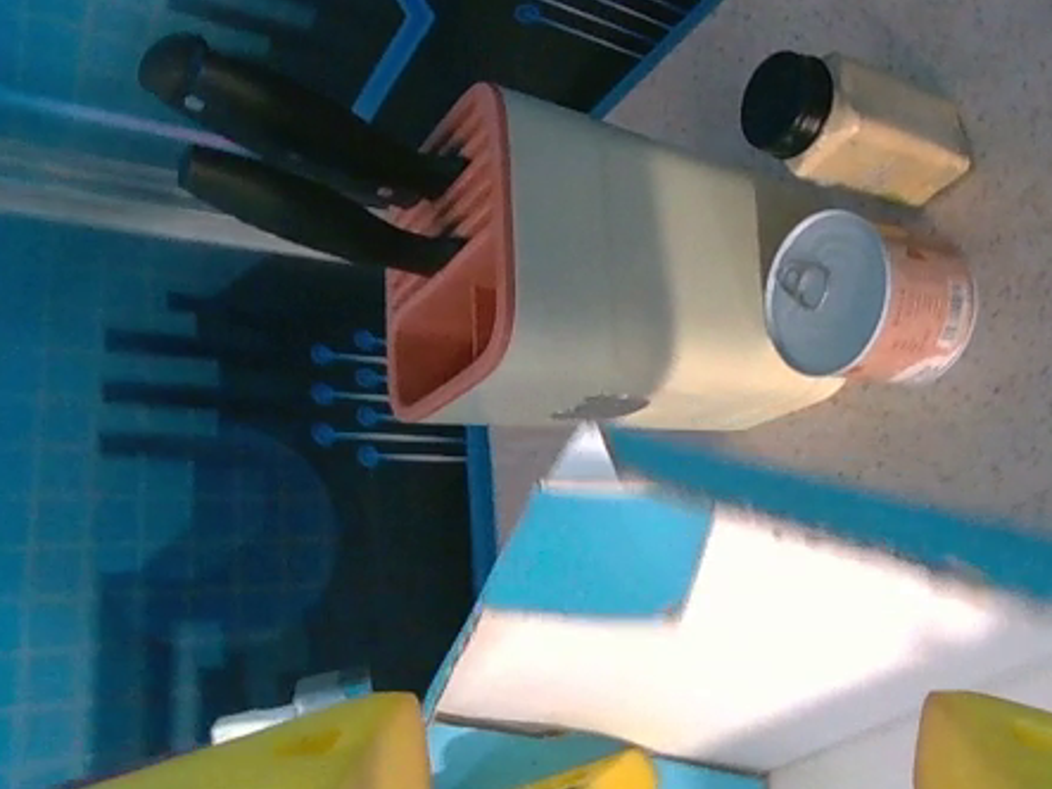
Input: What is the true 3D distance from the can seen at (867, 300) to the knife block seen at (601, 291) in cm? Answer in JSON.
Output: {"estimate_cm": 11.3}
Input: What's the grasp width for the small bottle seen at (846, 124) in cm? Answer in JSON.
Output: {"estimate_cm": 4.9}
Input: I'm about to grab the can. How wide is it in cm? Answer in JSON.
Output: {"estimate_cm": 6.4}
